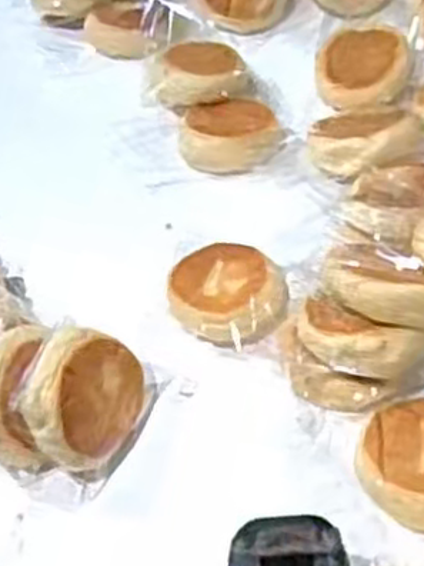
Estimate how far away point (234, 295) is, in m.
0.734
